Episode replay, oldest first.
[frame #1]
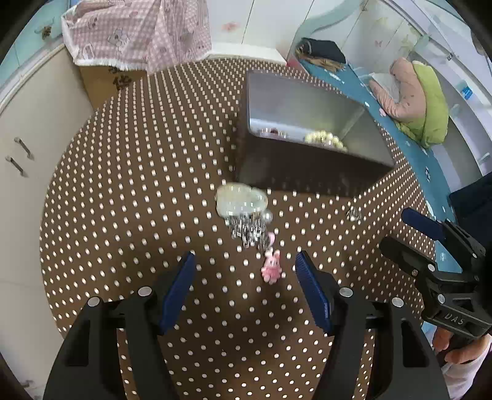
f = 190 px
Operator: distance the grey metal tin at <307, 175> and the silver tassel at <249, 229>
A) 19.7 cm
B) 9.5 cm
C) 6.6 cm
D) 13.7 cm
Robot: C
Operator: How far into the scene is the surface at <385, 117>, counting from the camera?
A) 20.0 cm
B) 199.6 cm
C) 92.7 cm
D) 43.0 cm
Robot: C
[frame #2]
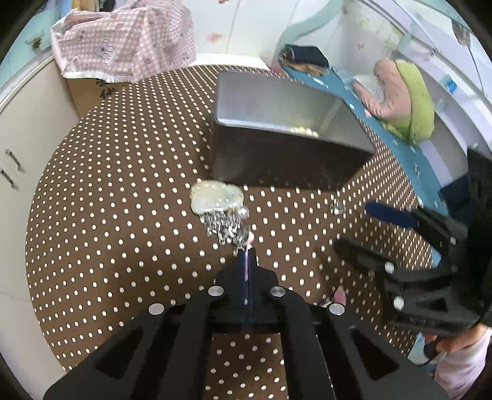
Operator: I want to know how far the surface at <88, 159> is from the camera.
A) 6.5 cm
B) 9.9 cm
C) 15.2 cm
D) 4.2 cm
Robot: C
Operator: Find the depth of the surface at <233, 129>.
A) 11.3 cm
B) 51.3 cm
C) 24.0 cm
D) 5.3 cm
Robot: A
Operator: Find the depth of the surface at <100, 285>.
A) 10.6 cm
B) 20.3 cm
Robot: A
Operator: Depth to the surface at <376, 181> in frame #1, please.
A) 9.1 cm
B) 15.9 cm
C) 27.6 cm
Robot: B
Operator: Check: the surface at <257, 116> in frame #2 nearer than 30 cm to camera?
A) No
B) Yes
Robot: B
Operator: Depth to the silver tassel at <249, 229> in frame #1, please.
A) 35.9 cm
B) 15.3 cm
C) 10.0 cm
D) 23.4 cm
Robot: B
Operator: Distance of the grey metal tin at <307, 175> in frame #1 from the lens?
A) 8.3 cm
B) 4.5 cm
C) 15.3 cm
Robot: C
